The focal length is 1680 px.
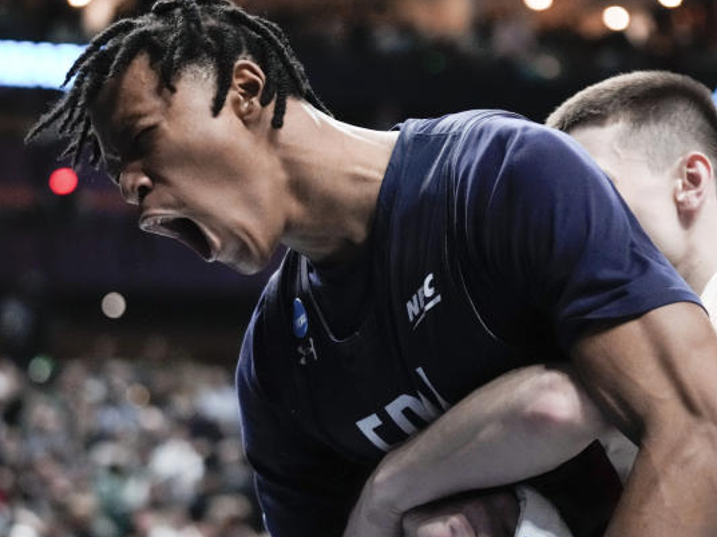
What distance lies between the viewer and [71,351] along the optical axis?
24861mm

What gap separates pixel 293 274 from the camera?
2.95 m

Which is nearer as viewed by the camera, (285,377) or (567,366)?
(567,366)

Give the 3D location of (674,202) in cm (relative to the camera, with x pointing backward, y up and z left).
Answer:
(-303, 12, -57)

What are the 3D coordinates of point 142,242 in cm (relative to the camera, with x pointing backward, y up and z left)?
(-2410, 37, 308)

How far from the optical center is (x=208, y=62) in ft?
8.80

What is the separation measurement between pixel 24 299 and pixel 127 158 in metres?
19.4

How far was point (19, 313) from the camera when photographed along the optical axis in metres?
20.8

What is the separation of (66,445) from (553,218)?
1440cm

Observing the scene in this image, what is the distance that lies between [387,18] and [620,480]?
89.0 feet

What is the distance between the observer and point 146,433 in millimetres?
16839

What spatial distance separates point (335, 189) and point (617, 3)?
29615mm

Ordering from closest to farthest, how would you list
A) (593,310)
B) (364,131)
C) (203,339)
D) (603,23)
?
(593,310), (364,131), (203,339), (603,23)

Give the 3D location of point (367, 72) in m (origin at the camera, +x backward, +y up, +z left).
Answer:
(-26.01, 3.03, -0.14)

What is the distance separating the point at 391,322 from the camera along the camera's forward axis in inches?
105

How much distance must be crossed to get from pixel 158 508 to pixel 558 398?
13090 mm

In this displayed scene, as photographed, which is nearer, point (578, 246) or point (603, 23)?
point (578, 246)

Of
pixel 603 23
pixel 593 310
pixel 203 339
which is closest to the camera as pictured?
pixel 593 310

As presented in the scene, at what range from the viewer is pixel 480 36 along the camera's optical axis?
28.0m

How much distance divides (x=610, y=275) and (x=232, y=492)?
14.2 m

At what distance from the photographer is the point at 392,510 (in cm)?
272

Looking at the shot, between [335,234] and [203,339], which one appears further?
[203,339]

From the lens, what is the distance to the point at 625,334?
234 cm
